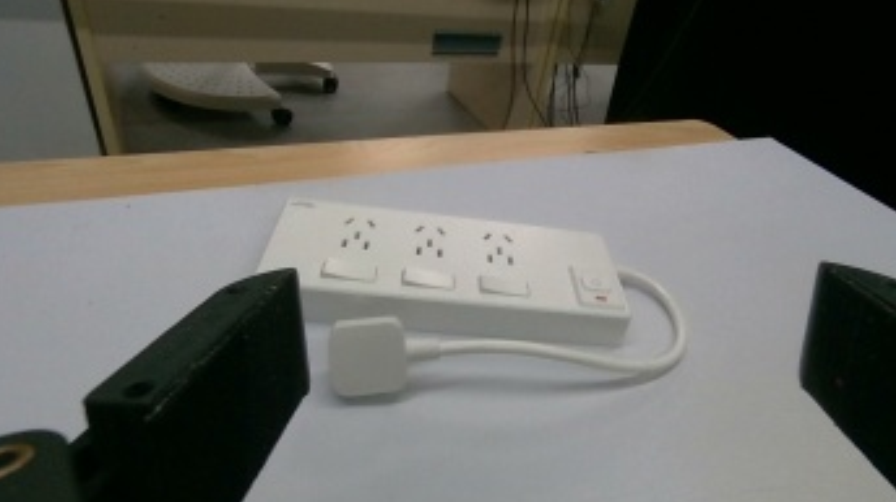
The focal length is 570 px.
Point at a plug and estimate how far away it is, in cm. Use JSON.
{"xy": [365, 362], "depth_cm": 26.9}
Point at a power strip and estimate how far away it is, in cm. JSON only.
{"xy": [464, 277], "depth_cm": 32.9}
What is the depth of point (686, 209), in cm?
50.3
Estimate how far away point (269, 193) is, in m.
0.404
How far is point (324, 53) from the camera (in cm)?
141.7
